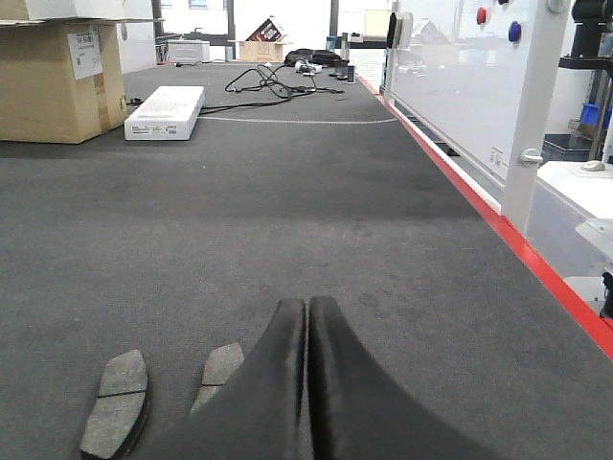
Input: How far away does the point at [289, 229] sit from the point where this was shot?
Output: 639 millimetres
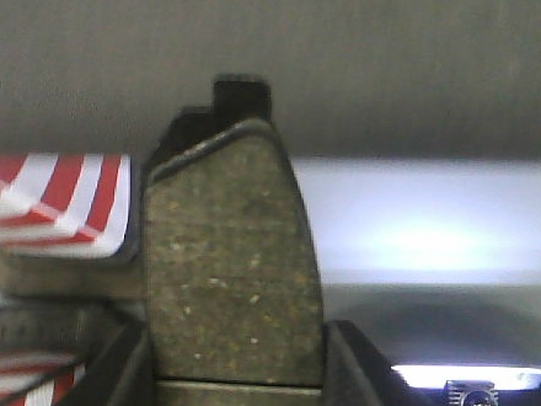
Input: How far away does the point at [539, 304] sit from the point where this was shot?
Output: 1037 millimetres
